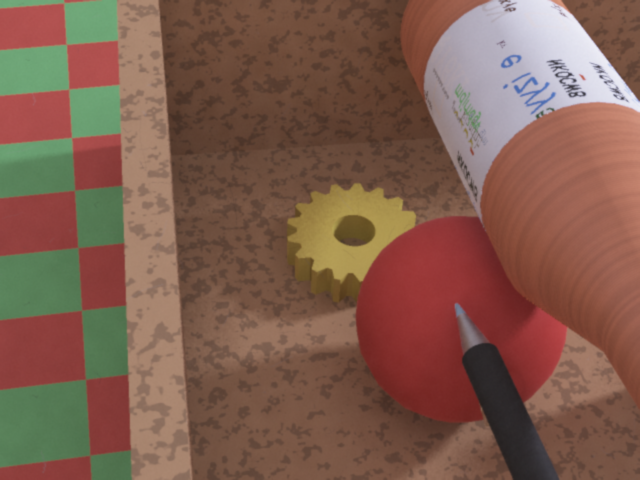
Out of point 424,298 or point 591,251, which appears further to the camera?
point 424,298

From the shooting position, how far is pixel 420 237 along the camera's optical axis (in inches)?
15.54

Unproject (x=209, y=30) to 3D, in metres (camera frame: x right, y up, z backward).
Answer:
(-0.042, 0.080, -0.467)

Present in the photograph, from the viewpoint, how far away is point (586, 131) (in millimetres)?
339

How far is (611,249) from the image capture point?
0.32 m

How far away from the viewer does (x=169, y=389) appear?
0.29 metres

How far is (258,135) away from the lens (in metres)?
0.51

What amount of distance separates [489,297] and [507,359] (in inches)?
0.82

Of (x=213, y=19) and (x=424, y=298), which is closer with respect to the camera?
(x=424, y=298)

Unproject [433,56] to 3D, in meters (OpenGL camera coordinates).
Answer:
(0.039, 0.063, -0.417)

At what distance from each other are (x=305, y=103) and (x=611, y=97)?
17.2cm

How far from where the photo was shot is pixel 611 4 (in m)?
0.48

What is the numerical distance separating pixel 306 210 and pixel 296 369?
0.224 ft

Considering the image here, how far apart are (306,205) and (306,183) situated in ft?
0.10

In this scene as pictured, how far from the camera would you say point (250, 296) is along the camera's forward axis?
461 millimetres

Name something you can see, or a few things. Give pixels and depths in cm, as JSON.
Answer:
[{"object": "gear", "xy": [337, 224], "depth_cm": 47.4}]

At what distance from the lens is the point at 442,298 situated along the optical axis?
37.8 cm

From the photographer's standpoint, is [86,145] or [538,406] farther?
[86,145]
